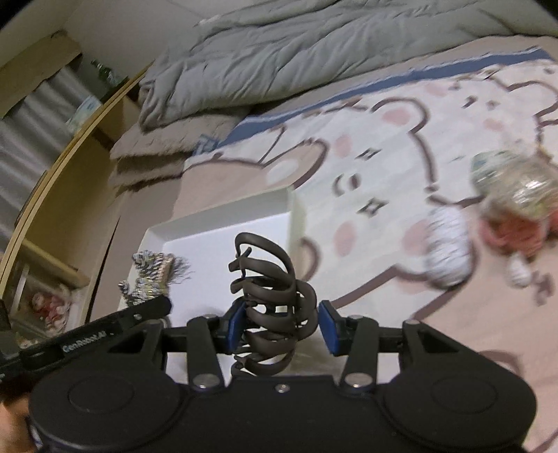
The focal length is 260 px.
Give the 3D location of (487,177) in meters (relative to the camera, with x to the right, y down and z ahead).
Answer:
(0.226, -0.073, 0.220)

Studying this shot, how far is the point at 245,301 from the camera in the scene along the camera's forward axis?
13.1 cm

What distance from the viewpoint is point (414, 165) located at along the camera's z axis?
0.306 m

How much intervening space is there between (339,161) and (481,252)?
0.805ft

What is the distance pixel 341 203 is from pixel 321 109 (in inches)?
9.12

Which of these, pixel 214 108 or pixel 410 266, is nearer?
pixel 410 266

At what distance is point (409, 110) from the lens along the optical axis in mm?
353

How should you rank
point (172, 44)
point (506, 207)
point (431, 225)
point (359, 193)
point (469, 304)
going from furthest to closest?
point (172, 44), point (359, 193), point (431, 225), point (469, 304), point (506, 207)

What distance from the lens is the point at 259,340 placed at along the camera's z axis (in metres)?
0.119

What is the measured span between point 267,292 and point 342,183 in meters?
0.266

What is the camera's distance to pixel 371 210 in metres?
0.309

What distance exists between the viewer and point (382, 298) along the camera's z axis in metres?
0.248

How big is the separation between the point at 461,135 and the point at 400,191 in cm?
14.1

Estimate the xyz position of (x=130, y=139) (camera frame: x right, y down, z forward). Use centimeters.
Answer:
(-46.2, -30.9, 64.0)

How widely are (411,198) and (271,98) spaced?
49.6 centimetres

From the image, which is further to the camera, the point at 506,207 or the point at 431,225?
the point at 431,225

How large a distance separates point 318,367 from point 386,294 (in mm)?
102

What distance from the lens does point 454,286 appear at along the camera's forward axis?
211 mm

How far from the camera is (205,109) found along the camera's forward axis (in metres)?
0.632

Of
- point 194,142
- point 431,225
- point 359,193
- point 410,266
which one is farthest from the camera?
point 194,142

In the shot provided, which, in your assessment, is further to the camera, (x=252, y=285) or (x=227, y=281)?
(x=227, y=281)

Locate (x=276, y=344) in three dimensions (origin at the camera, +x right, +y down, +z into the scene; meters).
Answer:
(-0.004, 0.049, 0.119)

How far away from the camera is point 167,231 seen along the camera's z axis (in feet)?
1.539
